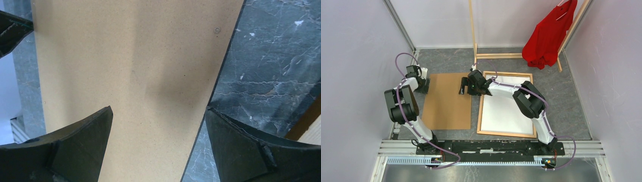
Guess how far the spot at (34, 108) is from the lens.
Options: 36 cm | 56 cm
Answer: 36 cm
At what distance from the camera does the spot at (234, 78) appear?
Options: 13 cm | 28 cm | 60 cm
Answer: 13 cm
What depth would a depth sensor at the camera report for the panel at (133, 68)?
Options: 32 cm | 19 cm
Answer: 19 cm
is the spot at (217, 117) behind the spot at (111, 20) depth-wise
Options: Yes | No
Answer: No
